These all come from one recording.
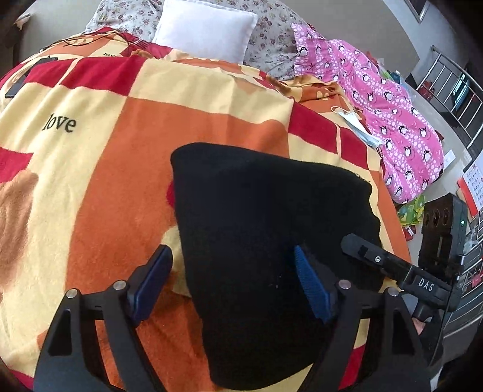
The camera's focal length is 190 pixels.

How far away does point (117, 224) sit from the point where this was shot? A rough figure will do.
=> approx. 0.12 m
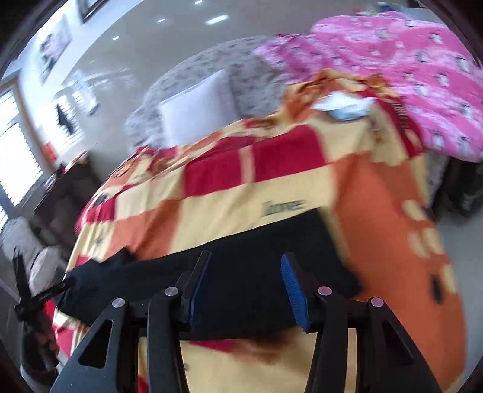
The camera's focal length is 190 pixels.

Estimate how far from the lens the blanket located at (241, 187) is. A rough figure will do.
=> approx. 0.29 m
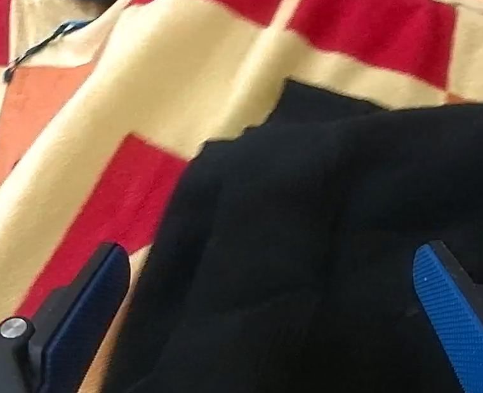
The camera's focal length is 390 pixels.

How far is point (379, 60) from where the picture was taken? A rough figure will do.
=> approx. 0.22 m
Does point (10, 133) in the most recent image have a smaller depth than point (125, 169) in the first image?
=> no
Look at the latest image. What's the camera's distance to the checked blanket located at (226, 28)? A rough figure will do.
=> approx. 0.23 m
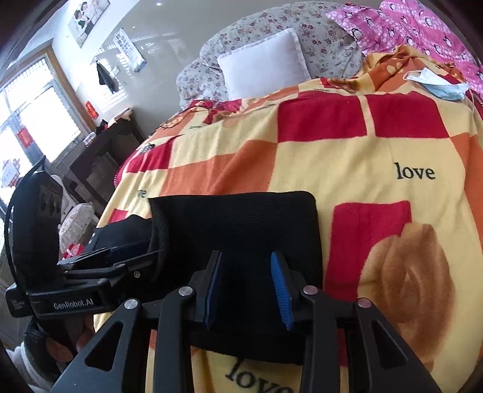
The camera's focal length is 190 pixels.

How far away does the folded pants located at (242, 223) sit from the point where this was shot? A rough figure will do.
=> approx. 0.15 m
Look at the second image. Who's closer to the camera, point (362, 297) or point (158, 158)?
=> point (362, 297)
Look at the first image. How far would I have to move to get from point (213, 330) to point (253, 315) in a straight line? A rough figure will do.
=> approx. 0.03 m
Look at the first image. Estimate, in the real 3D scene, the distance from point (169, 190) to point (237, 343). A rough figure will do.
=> approx. 0.13 m
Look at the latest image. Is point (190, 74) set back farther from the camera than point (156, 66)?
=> no
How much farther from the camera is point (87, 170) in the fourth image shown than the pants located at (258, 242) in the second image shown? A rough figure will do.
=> 1.00 m
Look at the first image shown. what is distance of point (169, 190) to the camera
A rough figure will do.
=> approx. 0.15 m
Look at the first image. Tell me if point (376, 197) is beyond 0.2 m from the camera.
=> yes
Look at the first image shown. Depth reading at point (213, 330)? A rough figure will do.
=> approx. 0.09 m
